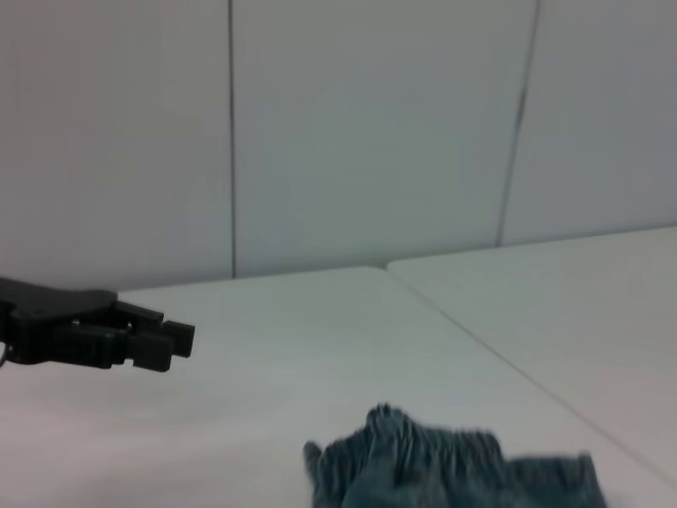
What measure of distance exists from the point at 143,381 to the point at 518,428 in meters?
0.322

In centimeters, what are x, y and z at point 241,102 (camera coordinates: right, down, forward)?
(-11.6, -17.2, 71.9)

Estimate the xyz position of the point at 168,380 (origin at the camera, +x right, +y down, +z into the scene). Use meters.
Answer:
(-0.156, 0.111, 0.569)

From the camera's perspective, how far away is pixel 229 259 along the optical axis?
0.790 metres

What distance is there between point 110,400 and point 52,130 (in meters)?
0.302

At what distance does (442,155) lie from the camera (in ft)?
2.729

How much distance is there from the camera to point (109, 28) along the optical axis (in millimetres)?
646

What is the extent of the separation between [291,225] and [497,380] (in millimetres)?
335

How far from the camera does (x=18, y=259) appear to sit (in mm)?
707

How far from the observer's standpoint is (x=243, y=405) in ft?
1.751

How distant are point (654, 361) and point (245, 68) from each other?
51.6 cm

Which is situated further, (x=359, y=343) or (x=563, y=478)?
(x=359, y=343)

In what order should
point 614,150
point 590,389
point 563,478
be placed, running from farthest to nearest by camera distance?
point 614,150
point 590,389
point 563,478

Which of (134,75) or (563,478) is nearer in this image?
(563,478)

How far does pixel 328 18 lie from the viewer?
0.715 meters

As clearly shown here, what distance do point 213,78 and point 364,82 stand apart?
0.176 m

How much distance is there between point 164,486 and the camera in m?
0.441

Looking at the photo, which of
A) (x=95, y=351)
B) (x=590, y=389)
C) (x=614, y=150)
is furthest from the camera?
(x=614, y=150)

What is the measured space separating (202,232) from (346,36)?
28.2 cm

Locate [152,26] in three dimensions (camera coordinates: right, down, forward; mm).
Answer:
(-196, -233, 659)

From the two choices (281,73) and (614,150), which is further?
(614,150)

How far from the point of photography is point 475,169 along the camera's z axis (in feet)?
2.815

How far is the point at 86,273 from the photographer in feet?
2.421
